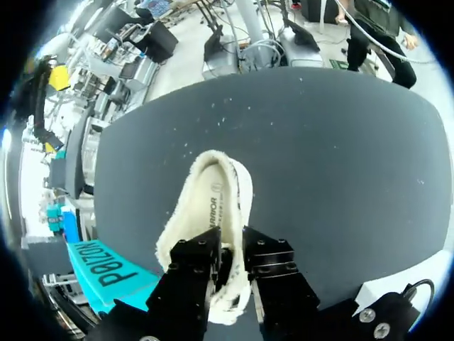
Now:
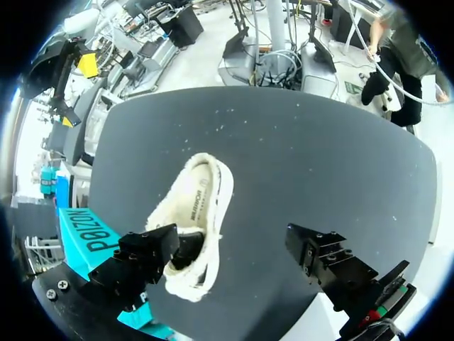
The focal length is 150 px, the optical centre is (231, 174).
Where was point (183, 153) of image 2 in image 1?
[185, 159]
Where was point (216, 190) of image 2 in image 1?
[235, 192]
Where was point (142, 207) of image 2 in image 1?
[151, 230]
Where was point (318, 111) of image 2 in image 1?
[321, 83]
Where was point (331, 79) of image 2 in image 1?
[317, 59]
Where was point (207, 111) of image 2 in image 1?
[202, 107]
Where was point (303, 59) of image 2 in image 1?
[285, 45]
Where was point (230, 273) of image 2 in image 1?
hidden
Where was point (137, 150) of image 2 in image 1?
[134, 169]
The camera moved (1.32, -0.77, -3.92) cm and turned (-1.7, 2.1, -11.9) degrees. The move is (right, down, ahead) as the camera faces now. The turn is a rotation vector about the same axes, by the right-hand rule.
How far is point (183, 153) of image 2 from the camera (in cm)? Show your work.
Same point in image 1: (185, 159)
Lens distortion: small
Without the rotation = (185, 159) rotated by (1.7, -2.1, 11.9) degrees = (183, 144)
Parallax in y = 144 - 153 = -9 px, too small to triangulate
Depth: about 28.1 cm
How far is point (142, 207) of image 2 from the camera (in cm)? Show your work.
Same point in image 1: (151, 230)
Lens distortion: too large to triangulate
Depth: about 29.8 cm
